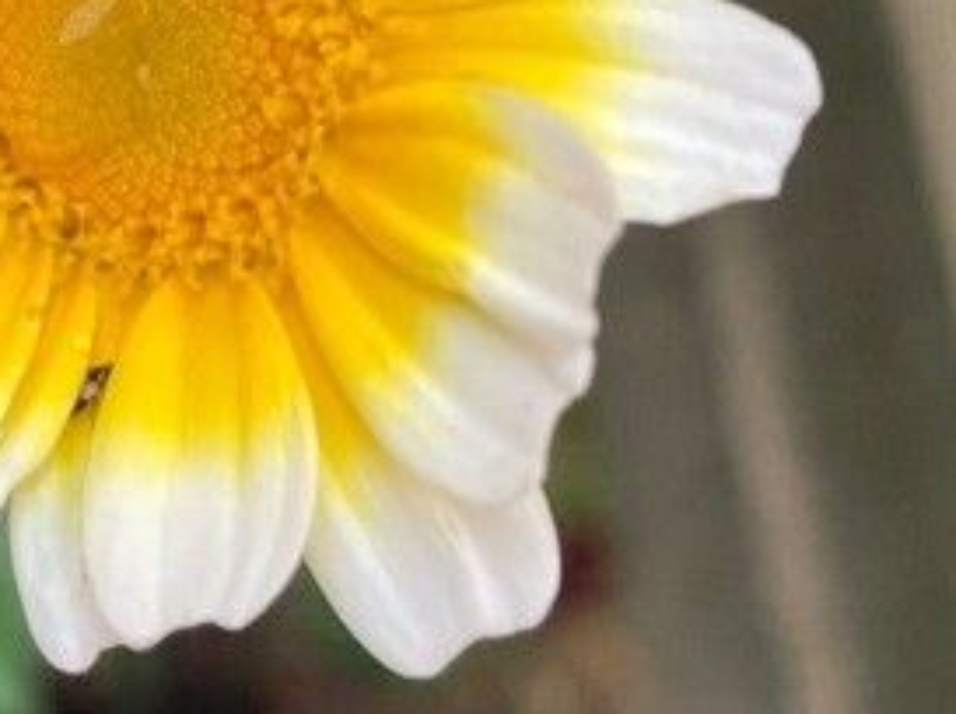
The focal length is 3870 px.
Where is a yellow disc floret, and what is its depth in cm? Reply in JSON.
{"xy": [141, 47], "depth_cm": 15.9}
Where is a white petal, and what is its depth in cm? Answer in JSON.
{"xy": [639, 85], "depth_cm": 14.8}
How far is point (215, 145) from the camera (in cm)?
15.7
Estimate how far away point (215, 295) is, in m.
0.156
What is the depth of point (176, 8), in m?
0.158
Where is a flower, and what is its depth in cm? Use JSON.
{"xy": [169, 43], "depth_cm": 15.8}
